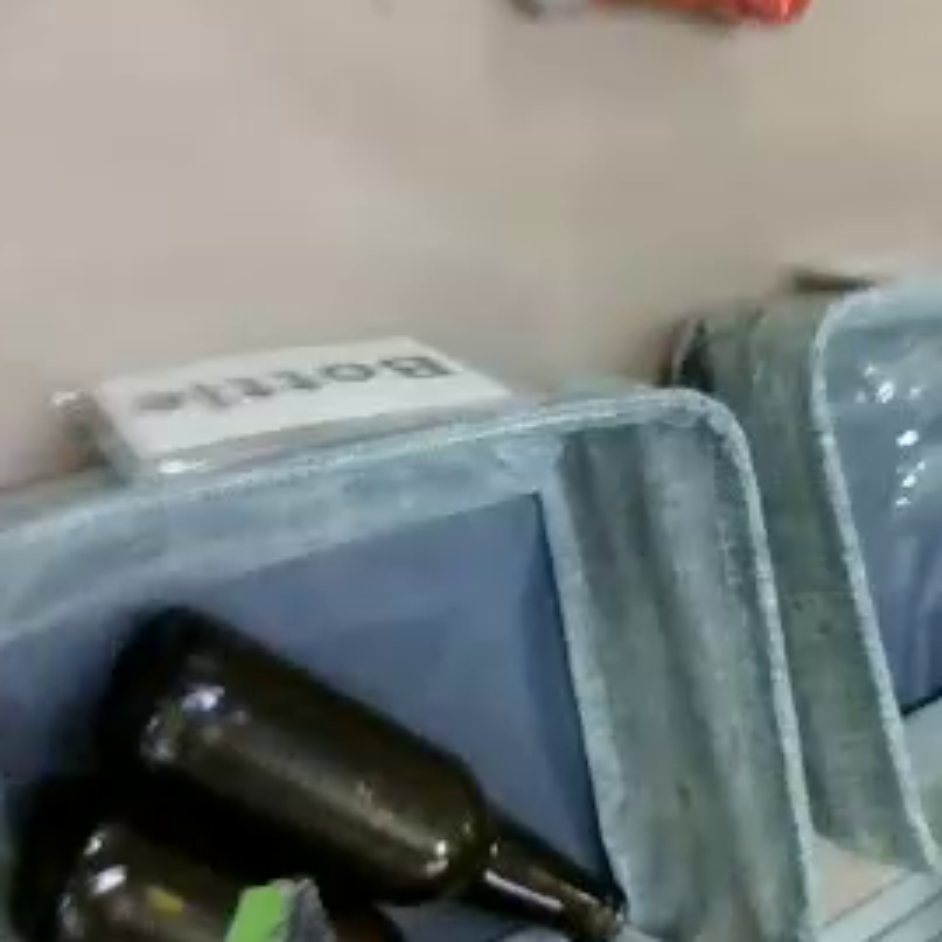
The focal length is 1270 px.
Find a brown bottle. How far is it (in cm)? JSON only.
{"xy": [323, 782], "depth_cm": 35.7}
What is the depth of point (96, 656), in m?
0.360
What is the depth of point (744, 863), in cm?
44.9
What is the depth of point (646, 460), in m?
0.433
